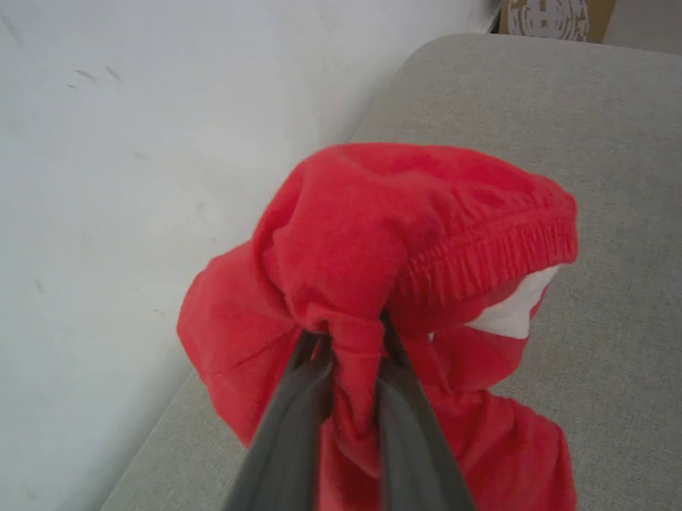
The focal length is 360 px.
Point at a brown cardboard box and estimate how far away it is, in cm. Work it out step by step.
Pixel: (558, 19)
Edge pixels: (500, 21), (608, 21)
Span in pixels = 608 - 500 = 108 px
Actual span ≈ 25.8 cm
Distance from the camera = focal length × actual span / span in pixels = 360 × 25.8 / 108 = 86.0 cm
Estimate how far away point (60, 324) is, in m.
0.330
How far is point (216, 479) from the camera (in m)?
0.309
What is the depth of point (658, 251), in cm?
32.0
